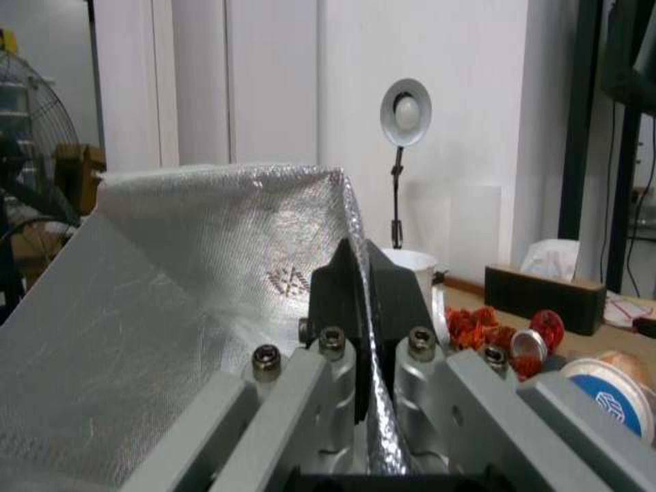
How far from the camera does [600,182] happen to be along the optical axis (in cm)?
122.1

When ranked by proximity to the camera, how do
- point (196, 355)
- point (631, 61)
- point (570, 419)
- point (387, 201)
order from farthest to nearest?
point (387, 201)
point (631, 61)
point (196, 355)
point (570, 419)

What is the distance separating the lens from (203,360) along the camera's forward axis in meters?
0.205

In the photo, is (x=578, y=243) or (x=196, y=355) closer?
(x=196, y=355)

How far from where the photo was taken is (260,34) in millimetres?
1207

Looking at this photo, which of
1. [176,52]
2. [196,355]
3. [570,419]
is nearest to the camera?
[570,419]

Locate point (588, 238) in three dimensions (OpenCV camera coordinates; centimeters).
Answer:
(95.6, -2.4, 122.2)

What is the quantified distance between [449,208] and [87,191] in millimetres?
3076

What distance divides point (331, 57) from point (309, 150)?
1.020 ft

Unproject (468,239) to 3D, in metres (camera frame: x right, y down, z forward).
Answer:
(0.393, -0.015, 0.944)

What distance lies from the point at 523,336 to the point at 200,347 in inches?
20.98

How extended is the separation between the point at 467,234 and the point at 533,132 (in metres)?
0.261

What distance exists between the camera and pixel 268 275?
19.3cm

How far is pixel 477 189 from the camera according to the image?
897mm

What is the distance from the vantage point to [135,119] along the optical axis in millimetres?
957

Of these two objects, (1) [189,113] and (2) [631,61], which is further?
(1) [189,113]

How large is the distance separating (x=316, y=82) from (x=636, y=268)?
61.12 inches

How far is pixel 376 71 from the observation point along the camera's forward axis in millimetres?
1231

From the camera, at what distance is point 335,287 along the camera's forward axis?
116 millimetres

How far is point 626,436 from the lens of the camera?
6.3 cm

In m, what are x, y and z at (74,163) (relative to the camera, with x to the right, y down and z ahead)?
(-2.227, -0.543, 2.867)

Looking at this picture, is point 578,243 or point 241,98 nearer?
point 578,243

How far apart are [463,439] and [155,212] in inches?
7.46
